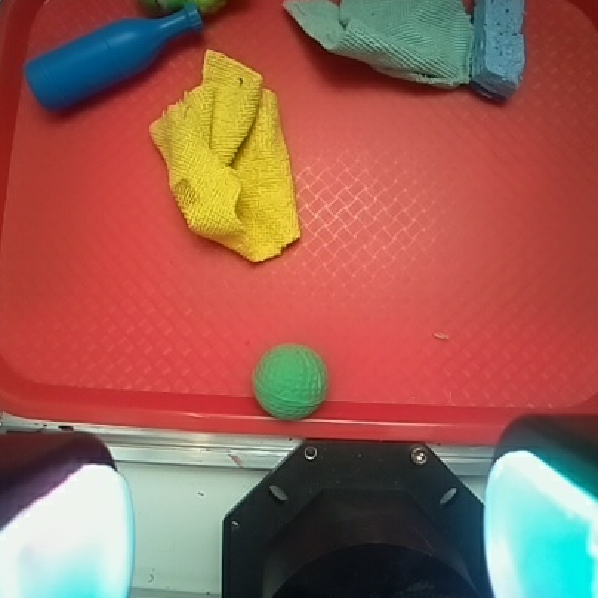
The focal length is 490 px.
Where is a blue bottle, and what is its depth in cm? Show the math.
Location: (107, 56)
Endpoints: (32, 91), (200, 14)
Apparent size = √((200 − 32)² + (91 − 14)²) = 185 px
Real size ≈ 11.3 cm
Distance from the camera = focal length × real size ÷ apparent size = 490 × 11.3 ÷ 185 = 29.9 cm
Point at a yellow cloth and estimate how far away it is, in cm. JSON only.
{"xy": [230, 156], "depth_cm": 27.8}
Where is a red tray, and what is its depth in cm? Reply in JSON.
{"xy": [462, 265], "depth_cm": 28.8}
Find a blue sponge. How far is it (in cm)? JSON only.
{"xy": [499, 39], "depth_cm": 28.1}
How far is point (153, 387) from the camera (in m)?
0.287
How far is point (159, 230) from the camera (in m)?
0.296
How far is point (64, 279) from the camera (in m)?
0.294
